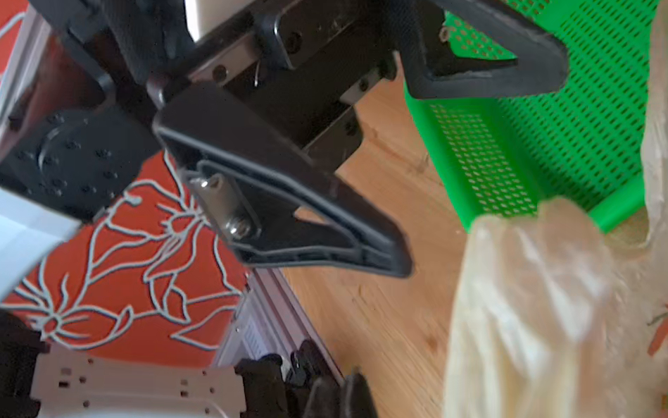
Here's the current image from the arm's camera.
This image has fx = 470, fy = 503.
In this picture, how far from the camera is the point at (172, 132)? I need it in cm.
14.7
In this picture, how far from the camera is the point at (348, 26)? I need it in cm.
18.0
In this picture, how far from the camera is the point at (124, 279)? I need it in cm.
77.7
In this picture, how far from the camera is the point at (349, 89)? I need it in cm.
18.5
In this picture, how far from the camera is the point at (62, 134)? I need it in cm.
24.0
